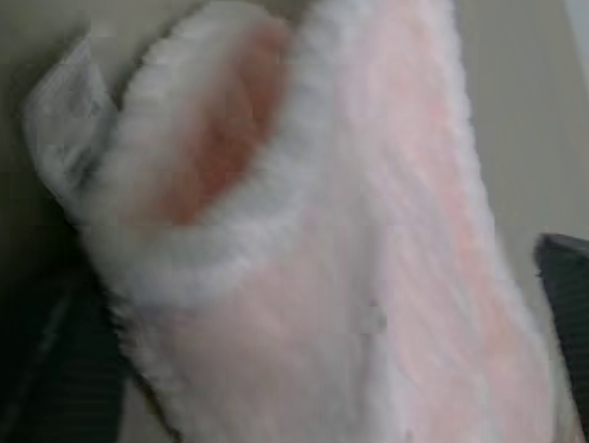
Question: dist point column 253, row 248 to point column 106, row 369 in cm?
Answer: Approximately 2.3 centimeters.

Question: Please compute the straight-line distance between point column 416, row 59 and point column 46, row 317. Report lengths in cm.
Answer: Approximately 11.5 centimeters.

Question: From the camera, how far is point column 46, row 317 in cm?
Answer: Approximately 7.0 centimeters.

